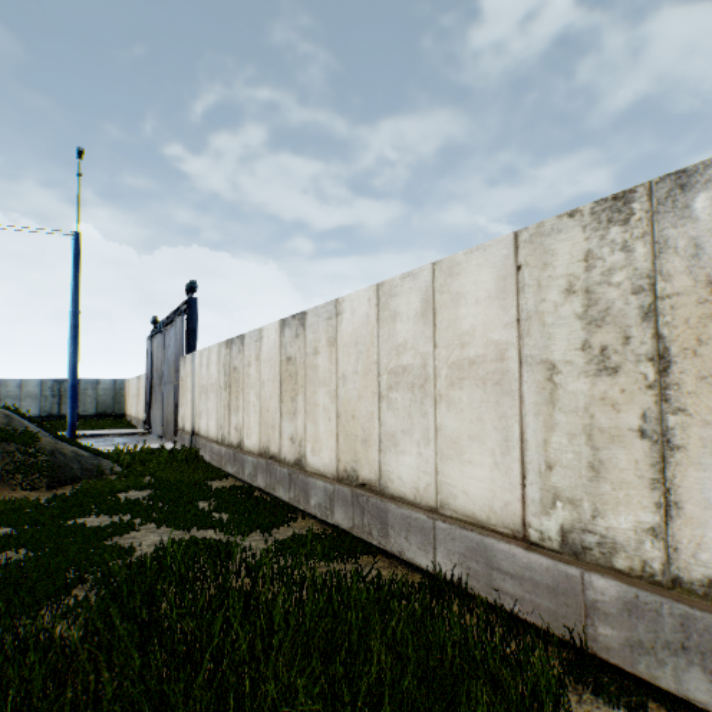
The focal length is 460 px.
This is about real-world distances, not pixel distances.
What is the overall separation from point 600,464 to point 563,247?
6.10ft

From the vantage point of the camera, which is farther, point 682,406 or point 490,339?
point 490,339

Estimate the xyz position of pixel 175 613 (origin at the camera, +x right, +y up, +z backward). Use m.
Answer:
(-1.69, -2.43, -4.32)

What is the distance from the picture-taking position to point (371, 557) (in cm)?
622

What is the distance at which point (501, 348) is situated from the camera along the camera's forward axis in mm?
4533

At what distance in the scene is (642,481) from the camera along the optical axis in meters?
3.33

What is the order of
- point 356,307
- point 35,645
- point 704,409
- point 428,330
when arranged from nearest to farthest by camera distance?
point 704,409
point 35,645
point 428,330
point 356,307

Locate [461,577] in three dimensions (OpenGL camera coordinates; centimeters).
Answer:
(111, -233, -472)

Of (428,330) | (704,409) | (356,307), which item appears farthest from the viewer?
(356,307)

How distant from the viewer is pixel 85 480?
38.9 feet

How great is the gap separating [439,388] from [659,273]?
8.33 ft

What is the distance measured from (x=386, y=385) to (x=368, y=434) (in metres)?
0.84

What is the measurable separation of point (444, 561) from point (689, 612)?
2.48 m

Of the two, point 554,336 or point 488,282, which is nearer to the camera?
point 554,336

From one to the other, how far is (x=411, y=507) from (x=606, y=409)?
283cm

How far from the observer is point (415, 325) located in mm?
5736

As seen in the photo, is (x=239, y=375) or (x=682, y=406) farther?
(x=239, y=375)

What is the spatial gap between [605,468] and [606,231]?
6.21ft

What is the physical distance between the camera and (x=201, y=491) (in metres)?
10.2

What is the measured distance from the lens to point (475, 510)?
15.5 ft

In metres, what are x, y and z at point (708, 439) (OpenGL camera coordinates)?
(2.35, -0.56, -2.98)

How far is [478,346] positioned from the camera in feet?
15.7

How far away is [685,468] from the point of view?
3.09 metres
